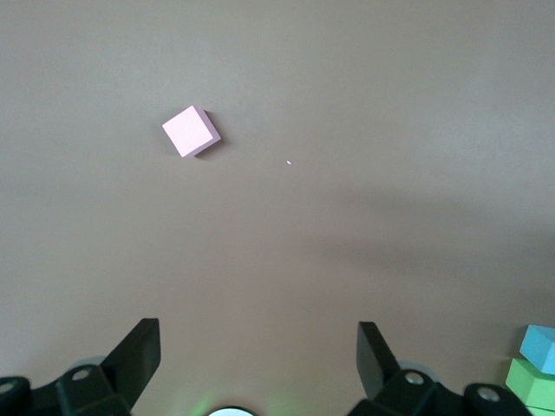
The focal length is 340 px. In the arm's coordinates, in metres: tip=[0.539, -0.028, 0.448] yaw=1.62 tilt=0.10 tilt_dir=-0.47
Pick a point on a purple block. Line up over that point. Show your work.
Purple block: pixel (192, 130)
Spot straight below the gripper: (287, 202)
Offset right in the image ≈ -0.148 m
Offset up in the image ≈ 0.126 m
Image right, in the arm's axes = (cos(yaw), sin(yaw)) = (cos(1.62), sin(1.62)) = (-0.049, 0.999)
Image up, in the arm's axes = (-sin(yaw), cos(yaw)) = (-0.999, -0.049)
Move = offset right × image right + offset up × image up = -0.148 × (-0.049, 0.999) + 0.126 × (-0.999, -0.049) = (-0.119, -0.154) m
Target = tip + move = (0.539, -0.028) + (-0.119, -0.154) = (0.420, -0.182) m
Distance to move = √((-0.119)² + (-0.154)²) = 0.195 m
Already lined up (within 0.02 m)? 0.195 ≥ 0.02, so no
